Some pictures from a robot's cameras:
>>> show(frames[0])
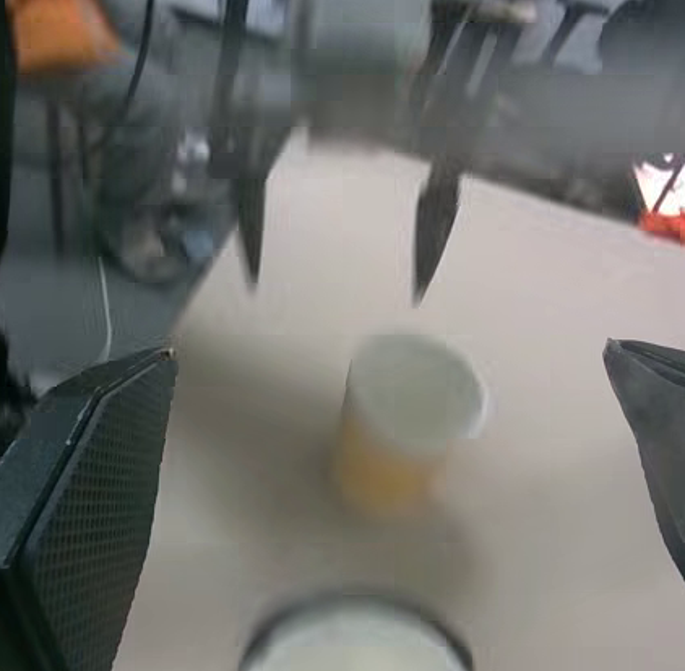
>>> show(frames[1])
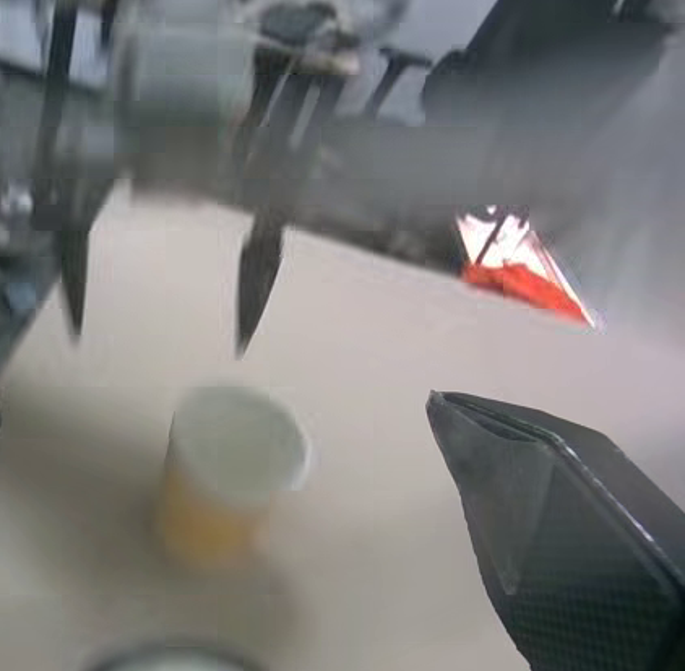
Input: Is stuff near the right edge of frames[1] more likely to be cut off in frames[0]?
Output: yes
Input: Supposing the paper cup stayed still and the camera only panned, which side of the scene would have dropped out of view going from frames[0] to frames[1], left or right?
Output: left
